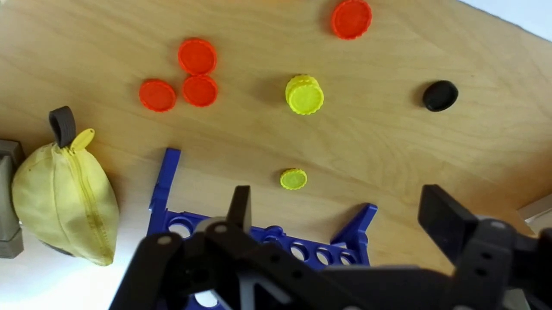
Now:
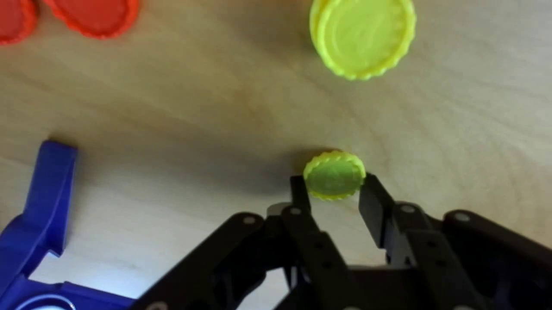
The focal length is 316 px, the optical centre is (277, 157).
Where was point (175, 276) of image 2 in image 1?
on the gripper
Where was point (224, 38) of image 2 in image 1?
[251, 100]
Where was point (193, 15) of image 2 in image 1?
[239, 93]
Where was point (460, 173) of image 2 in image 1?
[362, 145]
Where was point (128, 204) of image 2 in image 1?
[201, 176]
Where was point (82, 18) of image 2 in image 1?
[196, 99]
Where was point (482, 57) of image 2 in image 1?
[357, 98]
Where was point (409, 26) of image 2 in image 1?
[321, 95]
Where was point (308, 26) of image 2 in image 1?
[285, 93]
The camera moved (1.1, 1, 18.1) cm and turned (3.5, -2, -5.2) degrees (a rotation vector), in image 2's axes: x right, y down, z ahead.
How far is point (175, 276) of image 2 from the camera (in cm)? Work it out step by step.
In image 1: it moves with the camera, so can't triangulate
Estimated depth ≈ 8.9 cm
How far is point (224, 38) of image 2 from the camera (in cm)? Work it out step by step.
In image 1: (251, 100)
Lens distortion: small
With the camera's turn undone = (251, 100) rotated by (-3.5, 2, 5.2) degrees = (267, 118)
Disparity in y = 118 − 38 = 80 px
Pixels from centre = 118 − 157 = -39 px
Depth = (focal length × move down − pixels from centre × move ahead) / disparity = (316 × 1 − (-39) × 18.1) / 80 = (316 − (-705.9)) / 80 = 1021.9 / 80 = 12.8 cm
